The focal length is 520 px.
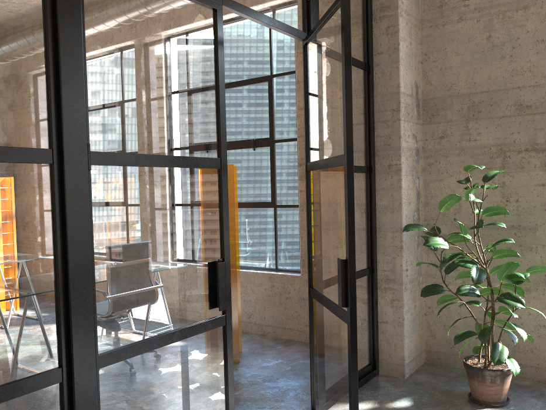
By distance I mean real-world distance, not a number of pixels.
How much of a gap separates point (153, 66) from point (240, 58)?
3.20 meters

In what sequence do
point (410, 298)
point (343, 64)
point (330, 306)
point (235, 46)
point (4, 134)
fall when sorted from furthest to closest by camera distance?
point (235, 46) > point (410, 298) > point (330, 306) > point (343, 64) > point (4, 134)

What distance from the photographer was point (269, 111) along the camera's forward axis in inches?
199

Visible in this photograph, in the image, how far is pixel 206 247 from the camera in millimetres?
2431

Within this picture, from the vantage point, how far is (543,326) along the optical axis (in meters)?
3.70

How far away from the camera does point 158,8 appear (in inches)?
86.6

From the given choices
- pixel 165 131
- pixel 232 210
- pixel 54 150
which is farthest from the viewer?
pixel 232 210

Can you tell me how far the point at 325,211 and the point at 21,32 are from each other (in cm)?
168

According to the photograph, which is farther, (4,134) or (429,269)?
(429,269)

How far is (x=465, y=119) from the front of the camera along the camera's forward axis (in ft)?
13.0

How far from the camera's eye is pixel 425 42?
4107 millimetres

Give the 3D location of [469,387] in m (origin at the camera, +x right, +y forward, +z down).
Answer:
(1.30, 3.44, 1.21)

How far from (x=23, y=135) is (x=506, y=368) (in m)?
3.12

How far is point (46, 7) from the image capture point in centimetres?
177

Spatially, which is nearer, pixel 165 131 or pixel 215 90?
pixel 165 131

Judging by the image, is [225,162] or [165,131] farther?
[225,162]

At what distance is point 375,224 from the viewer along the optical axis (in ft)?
12.8

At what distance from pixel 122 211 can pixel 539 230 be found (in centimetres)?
298

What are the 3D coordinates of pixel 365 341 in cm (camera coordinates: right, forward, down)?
(68, 383, 101)

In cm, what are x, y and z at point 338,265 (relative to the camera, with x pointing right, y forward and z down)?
(31, 250, 29)

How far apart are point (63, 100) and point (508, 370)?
9.82 ft

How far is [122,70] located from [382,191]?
236cm

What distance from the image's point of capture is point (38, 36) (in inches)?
69.2
